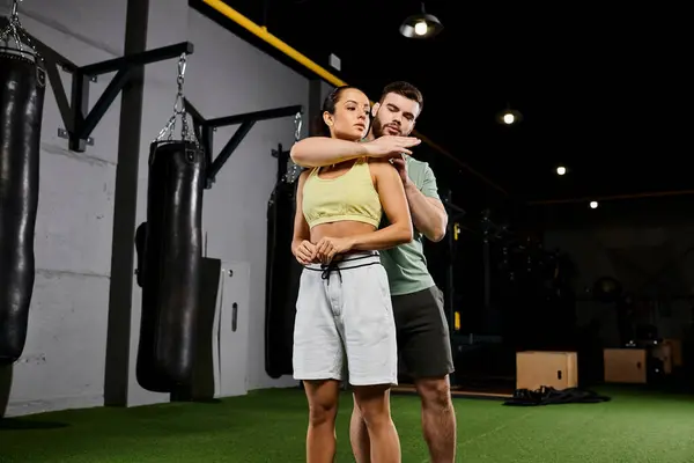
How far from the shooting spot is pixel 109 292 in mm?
4969

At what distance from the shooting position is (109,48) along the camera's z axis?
5125 millimetres

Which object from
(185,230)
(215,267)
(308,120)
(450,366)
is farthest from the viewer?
(308,120)

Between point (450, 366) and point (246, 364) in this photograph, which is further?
point (246, 364)

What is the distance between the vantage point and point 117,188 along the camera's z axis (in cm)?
505

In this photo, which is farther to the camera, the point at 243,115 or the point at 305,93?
the point at 305,93

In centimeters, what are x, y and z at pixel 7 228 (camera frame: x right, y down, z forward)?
(-139, -1, 272)

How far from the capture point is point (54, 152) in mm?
4574

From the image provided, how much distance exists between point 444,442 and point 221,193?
4559 mm

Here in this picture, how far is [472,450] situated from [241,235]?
12.3 feet

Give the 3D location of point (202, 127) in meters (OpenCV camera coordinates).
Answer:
(-1.28, -0.92, 5.93)

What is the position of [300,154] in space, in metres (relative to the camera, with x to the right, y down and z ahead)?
(-0.13, -0.21, 1.83)

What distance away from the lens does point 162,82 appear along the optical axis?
5324 millimetres

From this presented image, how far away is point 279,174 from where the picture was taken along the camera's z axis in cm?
699

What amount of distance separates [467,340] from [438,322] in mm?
6499

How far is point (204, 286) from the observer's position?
5.52 metres

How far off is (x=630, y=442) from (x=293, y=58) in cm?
481

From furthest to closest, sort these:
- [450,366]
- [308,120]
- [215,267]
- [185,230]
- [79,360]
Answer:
[308,120], [215,267], [79,360], [185,230], [450,366]

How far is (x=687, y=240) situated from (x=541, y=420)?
9.41 meters

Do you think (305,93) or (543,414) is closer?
(543,414)

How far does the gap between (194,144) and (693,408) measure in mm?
4465

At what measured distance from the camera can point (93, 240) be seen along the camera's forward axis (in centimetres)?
484

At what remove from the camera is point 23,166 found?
2.81 metres
